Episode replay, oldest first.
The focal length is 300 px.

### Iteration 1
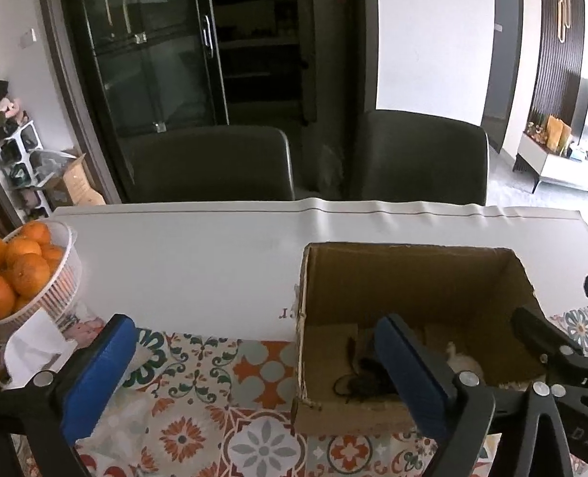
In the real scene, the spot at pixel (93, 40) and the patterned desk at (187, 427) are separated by 169.1 centimeters, point to point.

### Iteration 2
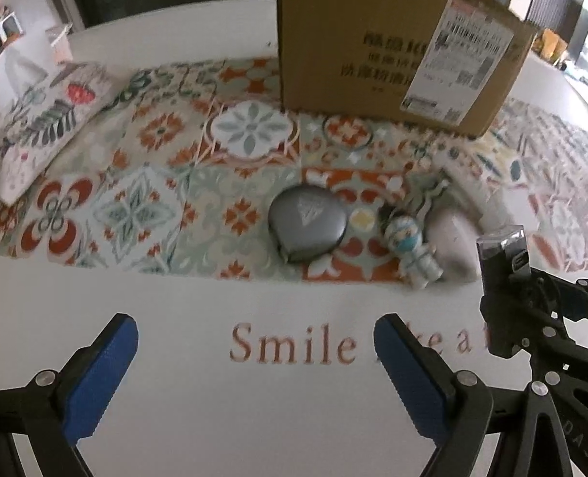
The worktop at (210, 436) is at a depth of 15.3 centimeters.
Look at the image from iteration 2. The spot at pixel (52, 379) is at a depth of 5.7 centimeters.
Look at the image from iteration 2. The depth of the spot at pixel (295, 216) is 19.4 centimeters.
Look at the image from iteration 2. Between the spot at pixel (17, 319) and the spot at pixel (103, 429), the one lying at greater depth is the spot at pixel (17, 319).
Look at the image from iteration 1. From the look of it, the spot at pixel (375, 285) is 30.7 centimeters from the camera.
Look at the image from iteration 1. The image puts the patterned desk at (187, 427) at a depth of 27.6 centimeters.
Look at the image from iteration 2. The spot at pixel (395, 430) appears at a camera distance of 15.9 centimeters.
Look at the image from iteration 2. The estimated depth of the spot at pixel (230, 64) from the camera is 32.7 centimeters.
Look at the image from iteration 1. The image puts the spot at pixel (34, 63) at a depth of 92.0 centimeters.
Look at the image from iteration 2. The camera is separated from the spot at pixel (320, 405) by 16.7 centimeters.
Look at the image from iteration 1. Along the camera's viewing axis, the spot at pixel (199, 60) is 117.5 centimeters out.
